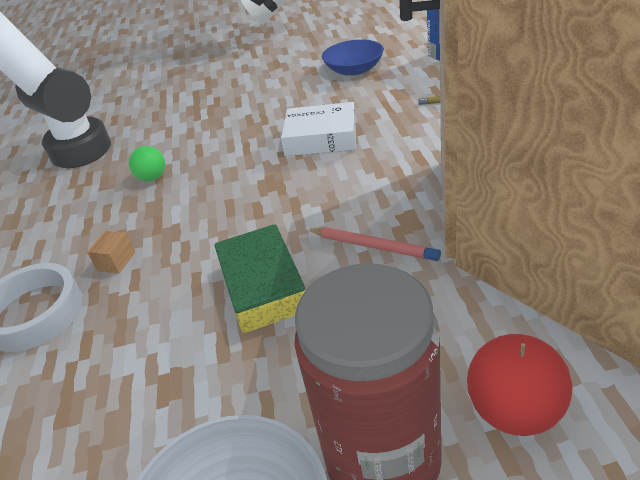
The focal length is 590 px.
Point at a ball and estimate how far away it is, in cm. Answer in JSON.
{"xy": [146, 163], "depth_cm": 69.2}
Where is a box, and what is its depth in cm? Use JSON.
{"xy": [319, 129], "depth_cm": 70.5}
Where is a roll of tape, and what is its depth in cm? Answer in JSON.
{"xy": [48, 320], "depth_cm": 52.8}
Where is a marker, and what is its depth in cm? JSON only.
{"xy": [378, 243], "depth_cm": 56.0}
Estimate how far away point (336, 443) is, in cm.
33.3
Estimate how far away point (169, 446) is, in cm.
39.2
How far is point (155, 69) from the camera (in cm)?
99.0
